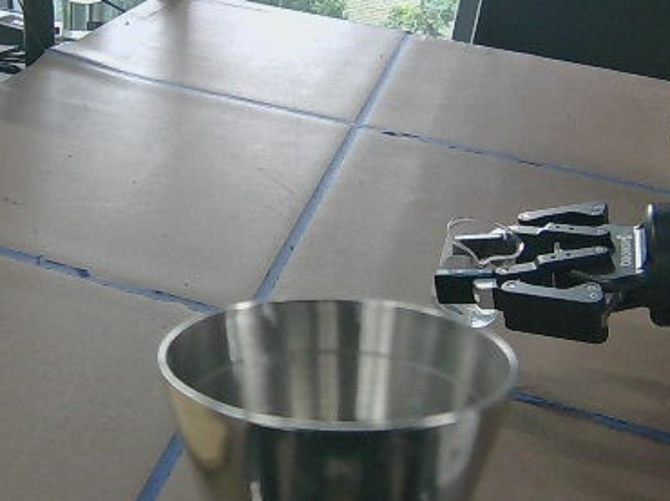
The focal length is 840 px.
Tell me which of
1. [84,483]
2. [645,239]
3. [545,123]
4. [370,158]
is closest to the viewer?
[84,483]

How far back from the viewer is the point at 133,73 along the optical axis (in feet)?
3.29

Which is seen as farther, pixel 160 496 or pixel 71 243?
pixel 71 243

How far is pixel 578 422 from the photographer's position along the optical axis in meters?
0.59

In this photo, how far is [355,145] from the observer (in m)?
0.91

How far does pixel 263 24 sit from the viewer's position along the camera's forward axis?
1.24 meters

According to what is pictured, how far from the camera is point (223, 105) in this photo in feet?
3.15

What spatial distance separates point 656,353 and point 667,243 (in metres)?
0.17

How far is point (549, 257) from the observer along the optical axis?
1.825ft

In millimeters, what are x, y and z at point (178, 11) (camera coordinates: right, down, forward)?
(-236, -362, 1240)

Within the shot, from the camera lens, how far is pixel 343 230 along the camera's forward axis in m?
0.76

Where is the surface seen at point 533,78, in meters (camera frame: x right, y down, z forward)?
(0.275, -0.240, 1.190)

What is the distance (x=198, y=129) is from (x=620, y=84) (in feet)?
2.12

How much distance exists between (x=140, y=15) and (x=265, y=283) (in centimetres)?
68.7

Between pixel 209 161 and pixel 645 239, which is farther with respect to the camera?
pixel 209 161

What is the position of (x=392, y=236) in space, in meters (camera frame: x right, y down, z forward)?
(0.051, -0.013, 0.762)

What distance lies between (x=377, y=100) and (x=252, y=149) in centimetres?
22.9

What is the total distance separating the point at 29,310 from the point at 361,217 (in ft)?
1.04

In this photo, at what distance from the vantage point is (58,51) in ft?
3.39

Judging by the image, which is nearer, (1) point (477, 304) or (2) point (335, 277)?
(1) point (477, 304)

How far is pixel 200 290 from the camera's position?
2.128ft

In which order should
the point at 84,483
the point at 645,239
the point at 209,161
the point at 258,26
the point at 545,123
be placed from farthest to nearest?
the point at 258,26 → the point at 545,123 → the point at 209,161 → the point at 645,239 → the point at 84,483

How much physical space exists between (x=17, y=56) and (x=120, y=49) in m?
0.19
